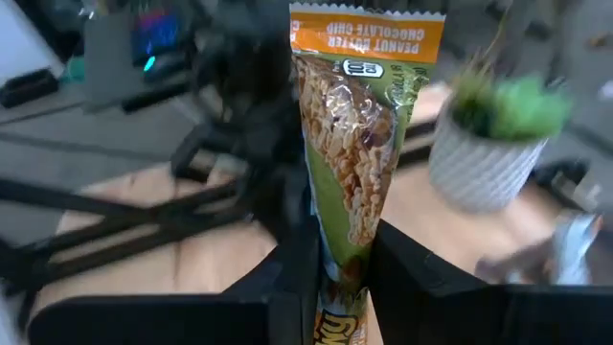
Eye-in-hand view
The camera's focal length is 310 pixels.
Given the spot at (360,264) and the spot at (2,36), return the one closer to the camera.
The spot at (360,264), I think.
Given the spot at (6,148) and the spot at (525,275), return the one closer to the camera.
The spot at (525,275), I think.
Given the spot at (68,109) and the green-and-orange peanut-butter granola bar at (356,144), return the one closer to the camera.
The green-and-orange peanut-butter granola bar at (356,144), I think.
